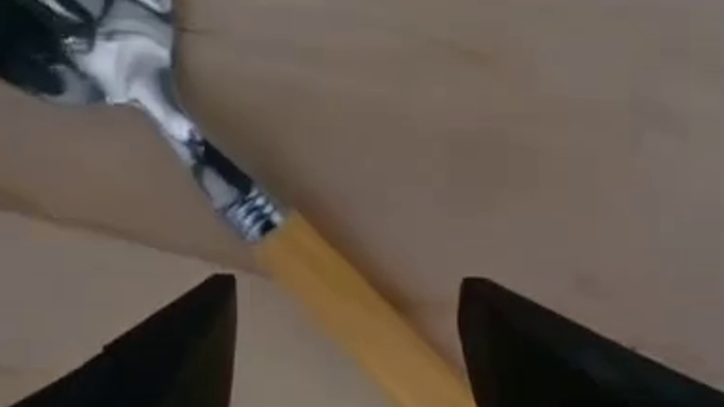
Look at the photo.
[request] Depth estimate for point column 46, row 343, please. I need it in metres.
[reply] approximately 0.149 metres
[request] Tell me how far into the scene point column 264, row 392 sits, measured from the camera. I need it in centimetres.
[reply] approximately 15.3 centimetres
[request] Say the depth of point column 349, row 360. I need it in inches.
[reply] approximately 5.8 inches
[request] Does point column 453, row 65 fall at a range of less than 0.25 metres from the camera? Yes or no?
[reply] yes
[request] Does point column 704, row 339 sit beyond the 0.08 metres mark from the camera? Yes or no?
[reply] yes
